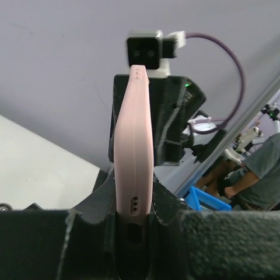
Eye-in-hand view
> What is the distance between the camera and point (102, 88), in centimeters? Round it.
Approx. 78 centimeters.
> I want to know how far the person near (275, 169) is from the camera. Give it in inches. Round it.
Approx. 67 inches.
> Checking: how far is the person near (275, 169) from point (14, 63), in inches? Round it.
Approx. 70 inches.
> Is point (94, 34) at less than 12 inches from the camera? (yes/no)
No.
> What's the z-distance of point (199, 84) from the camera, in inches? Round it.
Approx. 30 inches.
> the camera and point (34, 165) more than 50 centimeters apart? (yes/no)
Yes.
